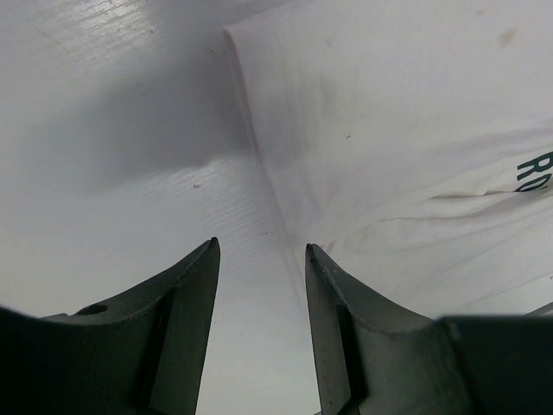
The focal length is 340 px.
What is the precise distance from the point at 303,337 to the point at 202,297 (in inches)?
7.63

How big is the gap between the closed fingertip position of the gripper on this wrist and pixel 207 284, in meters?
0.032

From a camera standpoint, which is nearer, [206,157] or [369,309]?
[369,309]

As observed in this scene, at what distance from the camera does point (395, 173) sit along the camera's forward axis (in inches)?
8.44

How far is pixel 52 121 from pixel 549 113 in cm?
29.3

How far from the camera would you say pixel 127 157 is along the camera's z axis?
17.4cm

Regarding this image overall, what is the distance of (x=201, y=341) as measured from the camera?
11.8 cm

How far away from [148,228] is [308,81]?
122 millimetres

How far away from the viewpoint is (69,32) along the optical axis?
0.142 metres

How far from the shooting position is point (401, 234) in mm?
238

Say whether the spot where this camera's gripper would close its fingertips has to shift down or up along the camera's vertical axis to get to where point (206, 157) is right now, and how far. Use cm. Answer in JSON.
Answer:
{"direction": "up", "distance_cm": 4.6}

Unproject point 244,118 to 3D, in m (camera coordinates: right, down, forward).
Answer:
(-0.016, -0.048, 0.179)

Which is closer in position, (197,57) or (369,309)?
(369,309)

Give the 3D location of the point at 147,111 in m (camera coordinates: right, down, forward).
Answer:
(-0.063, -0.048, 0.165)

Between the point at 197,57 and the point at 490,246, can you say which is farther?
the point at 490,246

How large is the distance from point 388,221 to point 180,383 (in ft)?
0.584

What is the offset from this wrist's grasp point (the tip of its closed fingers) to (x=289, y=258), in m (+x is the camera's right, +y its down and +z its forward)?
(0.016, 0.016, 0.088)

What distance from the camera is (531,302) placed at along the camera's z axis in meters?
0.349

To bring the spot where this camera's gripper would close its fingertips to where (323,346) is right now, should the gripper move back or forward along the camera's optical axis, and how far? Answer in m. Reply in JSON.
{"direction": "back", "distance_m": 0.053}

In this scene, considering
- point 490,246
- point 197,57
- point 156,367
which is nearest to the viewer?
point 156,367

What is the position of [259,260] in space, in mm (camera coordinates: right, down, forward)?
(-11, 35, 232)

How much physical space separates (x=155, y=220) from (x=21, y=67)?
95 mm

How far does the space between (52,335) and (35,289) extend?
0.198 m

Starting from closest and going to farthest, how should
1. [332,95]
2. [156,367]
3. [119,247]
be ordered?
[156,367], [332,95], [119,247]

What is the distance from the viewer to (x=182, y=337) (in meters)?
0.094

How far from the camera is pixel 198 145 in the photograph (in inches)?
7.10

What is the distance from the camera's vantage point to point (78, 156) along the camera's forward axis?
16.8cm
